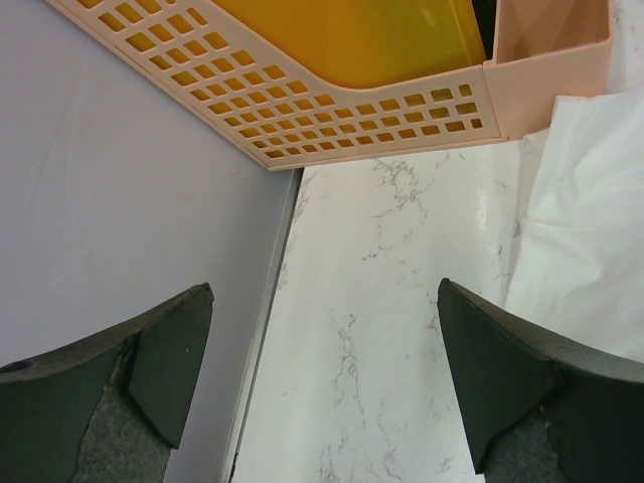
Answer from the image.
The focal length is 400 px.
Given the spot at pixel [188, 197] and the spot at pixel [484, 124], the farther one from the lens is the spot at pixel [188, 197].
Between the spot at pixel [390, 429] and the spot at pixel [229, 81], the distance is 29.9 cm.
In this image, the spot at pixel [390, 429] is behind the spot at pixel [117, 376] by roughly 21.3 cm.
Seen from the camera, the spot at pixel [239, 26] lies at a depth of 25.7 cm.
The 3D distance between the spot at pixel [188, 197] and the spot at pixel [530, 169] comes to 29.7 cm.
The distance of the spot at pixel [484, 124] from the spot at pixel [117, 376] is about 30.8 cm.
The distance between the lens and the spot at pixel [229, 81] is 31.5 cm.
